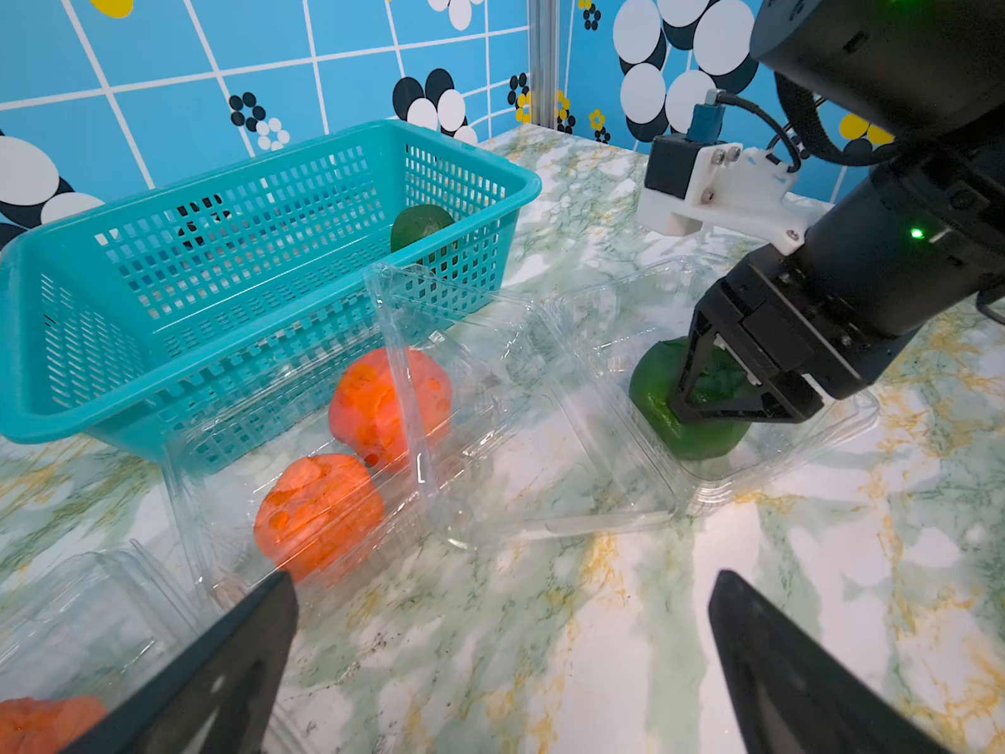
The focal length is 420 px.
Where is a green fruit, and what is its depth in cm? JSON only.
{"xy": [425, 218], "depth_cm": 37.6}
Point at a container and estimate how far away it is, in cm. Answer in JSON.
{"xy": [630, 312], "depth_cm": 38.9}
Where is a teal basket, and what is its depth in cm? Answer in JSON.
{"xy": [169, 300], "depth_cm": 40.3}
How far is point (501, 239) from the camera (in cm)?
35.3
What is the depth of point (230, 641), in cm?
7.4
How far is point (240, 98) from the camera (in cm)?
48.9
